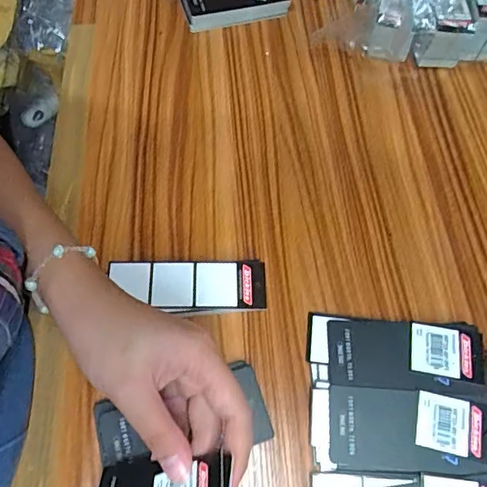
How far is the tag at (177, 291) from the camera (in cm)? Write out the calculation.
Edges: (108, 277), (266, 278)
Real size ≈ 12.1 cm
Size in pixels = √((266 − 108)² + (278 − 277)²) = 158 px
Focal length ≈ 480 px
Distance from the camera = focal length × real size / size in pixels = 480 × 12.1 / 158 = 36.8 cm
